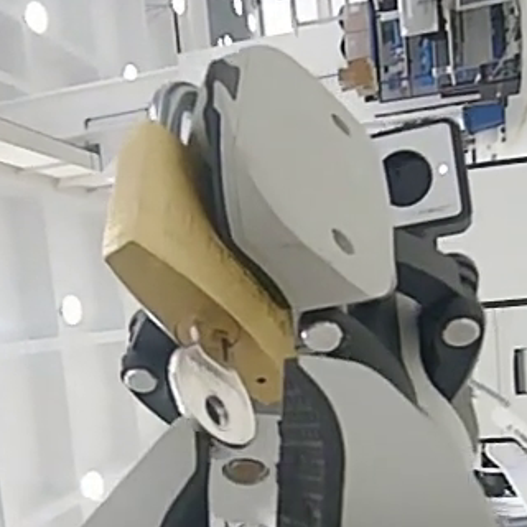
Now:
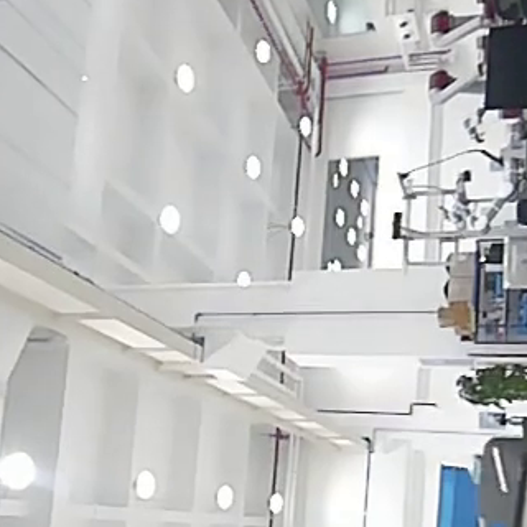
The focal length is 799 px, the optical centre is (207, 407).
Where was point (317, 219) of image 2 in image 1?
out of view
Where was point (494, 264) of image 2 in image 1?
[390, 11]
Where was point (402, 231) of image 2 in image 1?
out of view
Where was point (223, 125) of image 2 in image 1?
out of view
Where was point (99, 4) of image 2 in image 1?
out of view
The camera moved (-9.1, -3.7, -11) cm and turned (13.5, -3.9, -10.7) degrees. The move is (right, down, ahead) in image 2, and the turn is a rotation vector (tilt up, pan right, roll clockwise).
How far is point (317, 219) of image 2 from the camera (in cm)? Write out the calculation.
Same point in image 1: out of view, so can't triangulate
Depth by eye: about 618.3 cm
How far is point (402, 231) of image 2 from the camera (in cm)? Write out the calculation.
Same point in image 1: out of view, so can't triangulate
Depth by eye: about 586.5 cm
